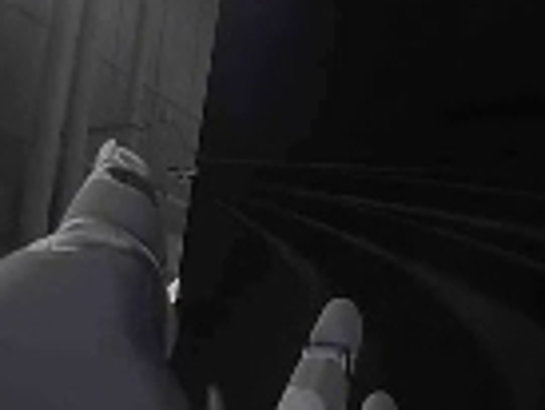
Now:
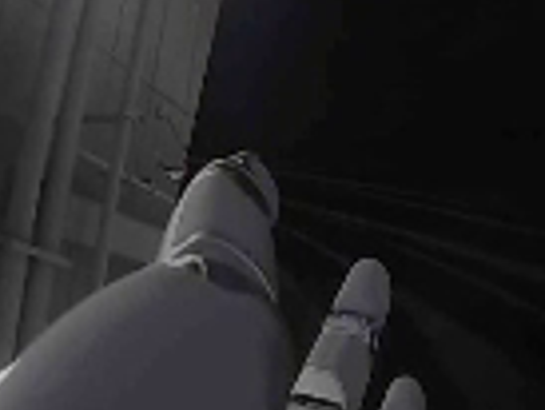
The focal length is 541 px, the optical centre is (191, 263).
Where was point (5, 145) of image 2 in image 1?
[13, 164]
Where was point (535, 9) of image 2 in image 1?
out of view
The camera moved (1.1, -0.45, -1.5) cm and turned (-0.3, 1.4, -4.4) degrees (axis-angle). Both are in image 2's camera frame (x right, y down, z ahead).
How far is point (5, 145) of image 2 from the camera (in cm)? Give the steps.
Match in image 1: (13, 164)
Lens distortion: too large to triangulate
Depth ≈ 233.6 cm
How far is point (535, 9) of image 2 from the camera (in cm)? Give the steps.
Match in image 1: out of view, so can't triangulate
Depth ≈ 109.7 cm
